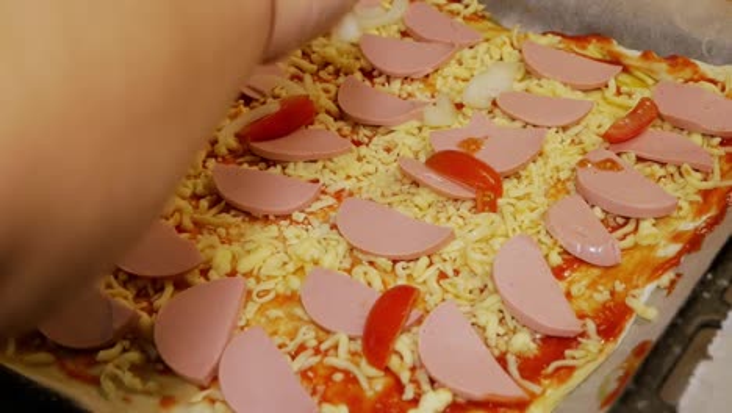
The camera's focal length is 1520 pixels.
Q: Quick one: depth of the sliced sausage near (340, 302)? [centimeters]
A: 70.2 centimeters
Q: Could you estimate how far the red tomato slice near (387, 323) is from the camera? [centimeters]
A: 68.6 centimeters
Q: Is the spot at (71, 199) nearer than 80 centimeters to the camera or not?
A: yep
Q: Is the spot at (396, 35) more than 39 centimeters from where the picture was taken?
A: yep
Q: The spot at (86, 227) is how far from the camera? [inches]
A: 18.8 inches
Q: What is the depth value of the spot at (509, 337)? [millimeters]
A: 690 millimeters
